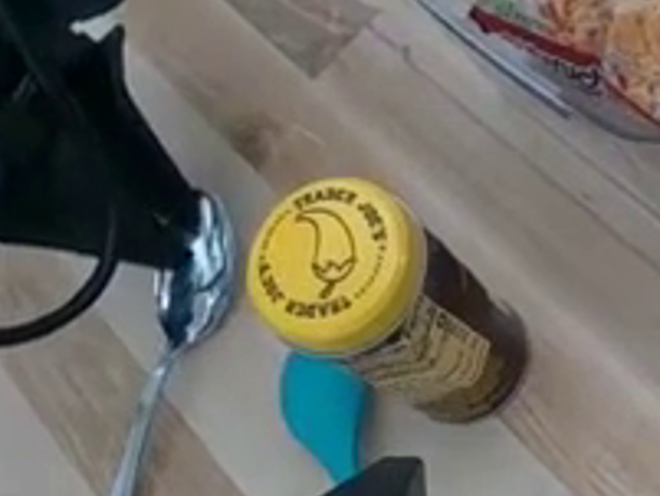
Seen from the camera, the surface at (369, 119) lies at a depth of 44.6 cm.
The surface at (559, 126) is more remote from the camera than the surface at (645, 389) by 5.3 cm.
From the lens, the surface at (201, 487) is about 42.1 cm away.
